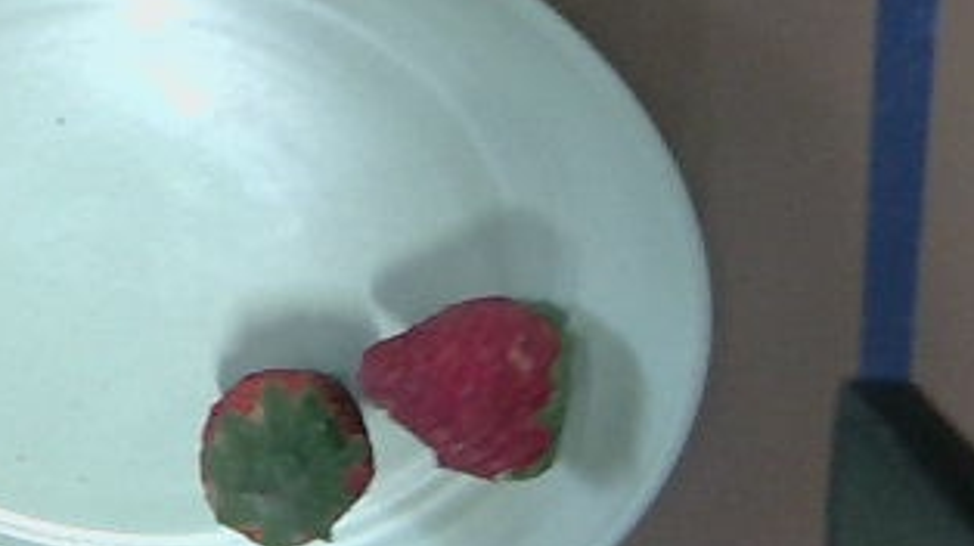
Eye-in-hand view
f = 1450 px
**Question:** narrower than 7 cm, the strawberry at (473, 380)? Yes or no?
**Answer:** Yes

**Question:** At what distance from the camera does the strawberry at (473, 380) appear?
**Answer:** It's about 25.2 cm away.

